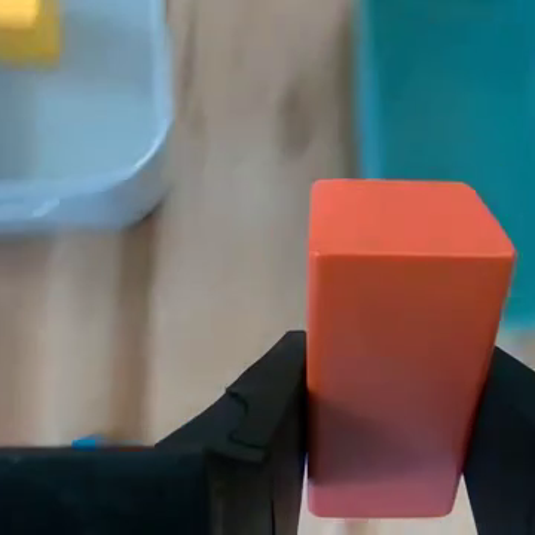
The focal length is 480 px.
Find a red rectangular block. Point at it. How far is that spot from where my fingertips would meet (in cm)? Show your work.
Where the fingertips would meet: pixel (380, 356), depth ≈ 11.0 cm
Red rectangular block: pixel (410, 245), depth ≈ 7.1 cm
Forward = object depth - fingertip depth = 7.1 - 11.0 = -3.9 cm
Right of the fingertips ≈ 0.1 cm
Down from the fingertips ≈ -2.3 cm
Distance = sqrt(forward^2 + right^2 + down^2) = sqrt((-3.9)^2 + 0.1^2 + (-2.3)^2) = 4.5 cm
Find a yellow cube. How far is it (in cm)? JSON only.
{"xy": [14, 28], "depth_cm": 19.2}
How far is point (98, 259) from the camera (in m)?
0.215
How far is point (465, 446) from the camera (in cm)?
8.6
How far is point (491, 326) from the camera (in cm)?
7.5
